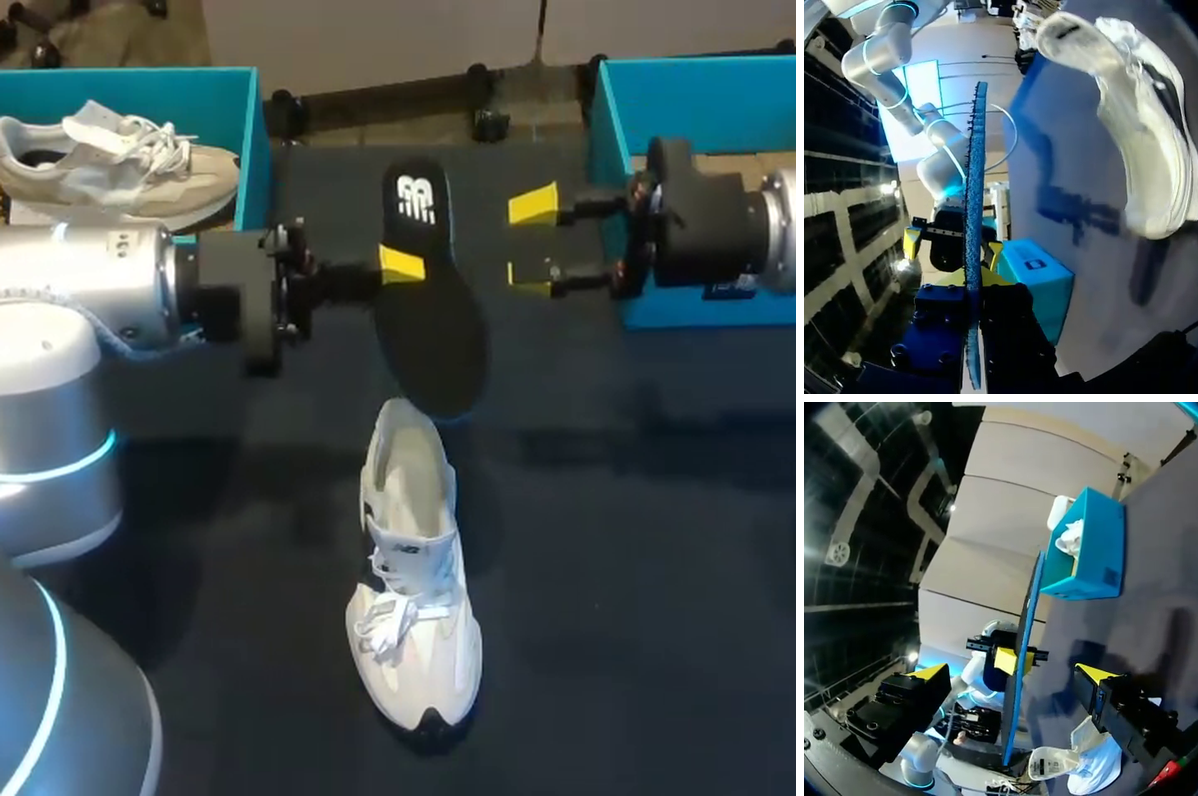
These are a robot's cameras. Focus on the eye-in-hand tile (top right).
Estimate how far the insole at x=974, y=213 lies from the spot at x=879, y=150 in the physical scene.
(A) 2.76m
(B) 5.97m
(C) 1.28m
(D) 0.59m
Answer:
B
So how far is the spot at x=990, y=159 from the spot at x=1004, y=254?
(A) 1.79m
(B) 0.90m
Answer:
A
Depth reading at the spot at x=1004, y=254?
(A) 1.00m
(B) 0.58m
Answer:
B
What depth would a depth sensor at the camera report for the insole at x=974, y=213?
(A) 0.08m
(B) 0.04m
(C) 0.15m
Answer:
A
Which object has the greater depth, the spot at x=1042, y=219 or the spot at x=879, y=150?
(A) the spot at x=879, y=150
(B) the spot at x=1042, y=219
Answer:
A
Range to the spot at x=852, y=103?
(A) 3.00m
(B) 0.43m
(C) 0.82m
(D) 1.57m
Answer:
A
